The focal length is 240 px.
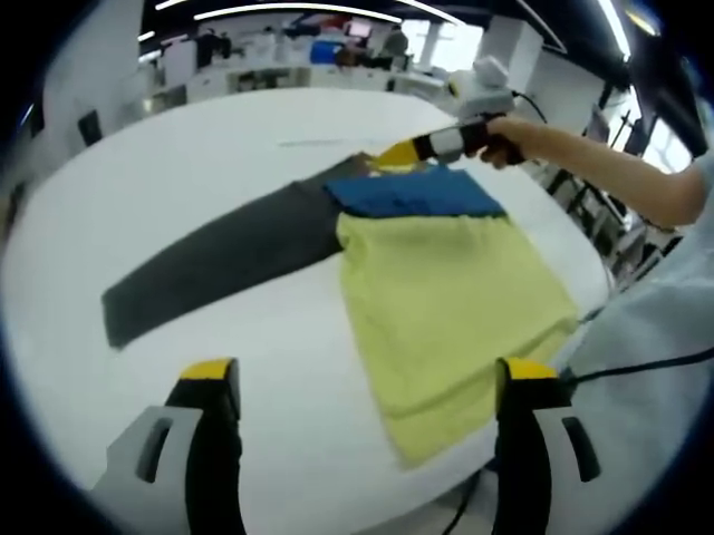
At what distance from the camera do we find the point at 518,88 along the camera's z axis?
2668mm

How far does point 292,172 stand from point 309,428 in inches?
13.89

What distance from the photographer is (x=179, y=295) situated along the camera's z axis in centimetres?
18.9

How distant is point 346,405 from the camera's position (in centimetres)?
16.8

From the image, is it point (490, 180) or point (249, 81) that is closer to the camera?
point (490, 180)

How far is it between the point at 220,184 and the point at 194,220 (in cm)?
8.4

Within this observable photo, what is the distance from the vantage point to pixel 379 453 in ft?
0.476

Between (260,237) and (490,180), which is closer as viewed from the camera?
(260,237)

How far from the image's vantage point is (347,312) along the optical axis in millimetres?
223

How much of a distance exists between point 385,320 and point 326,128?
473 millimetres

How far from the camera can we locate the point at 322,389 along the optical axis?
6.82 inches

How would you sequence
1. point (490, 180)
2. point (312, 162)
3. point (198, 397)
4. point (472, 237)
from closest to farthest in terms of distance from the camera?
1. point (198, 397)
2. point (472, 237)
3. point (312, 162)
4. point (490, 180)

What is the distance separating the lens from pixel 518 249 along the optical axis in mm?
339

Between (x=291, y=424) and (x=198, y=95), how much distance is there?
241.0 cm

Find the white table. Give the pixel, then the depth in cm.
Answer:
(201,190), 29.4 cm

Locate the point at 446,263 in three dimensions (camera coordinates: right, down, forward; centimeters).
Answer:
(10.1, 0.3, 28.3)

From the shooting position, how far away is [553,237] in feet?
1.337

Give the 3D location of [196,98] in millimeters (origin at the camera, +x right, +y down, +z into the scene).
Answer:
(-1492, -1435, 1305)
